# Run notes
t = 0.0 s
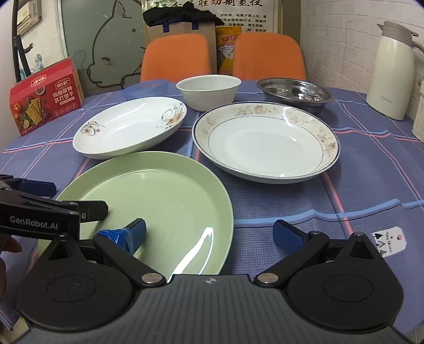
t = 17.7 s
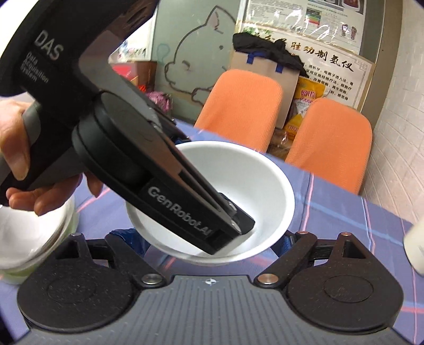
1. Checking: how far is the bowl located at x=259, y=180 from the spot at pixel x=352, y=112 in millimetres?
844
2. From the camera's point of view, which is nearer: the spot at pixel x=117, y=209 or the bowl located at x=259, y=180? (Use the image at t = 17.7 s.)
bowl located at x=259, y=180
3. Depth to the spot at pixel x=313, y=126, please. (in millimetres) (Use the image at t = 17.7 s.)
763
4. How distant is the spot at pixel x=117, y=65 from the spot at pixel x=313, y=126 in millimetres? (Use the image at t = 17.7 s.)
781
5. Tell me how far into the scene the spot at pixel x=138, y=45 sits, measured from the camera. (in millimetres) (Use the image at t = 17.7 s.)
1545
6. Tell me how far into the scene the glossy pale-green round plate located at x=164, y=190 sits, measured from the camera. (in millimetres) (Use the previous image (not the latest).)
187
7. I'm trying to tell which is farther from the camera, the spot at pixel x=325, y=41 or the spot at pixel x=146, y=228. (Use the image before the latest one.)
spot at pixel x=325, y=41
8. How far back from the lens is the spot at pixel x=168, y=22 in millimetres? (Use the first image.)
902
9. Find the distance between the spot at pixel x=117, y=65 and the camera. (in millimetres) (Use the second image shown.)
466
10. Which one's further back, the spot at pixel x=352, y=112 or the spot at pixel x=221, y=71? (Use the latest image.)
spot at pixel x=221, y=71
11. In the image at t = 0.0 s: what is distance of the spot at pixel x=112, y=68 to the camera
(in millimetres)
1294
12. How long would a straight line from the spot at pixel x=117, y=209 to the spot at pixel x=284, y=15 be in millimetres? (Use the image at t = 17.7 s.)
1369
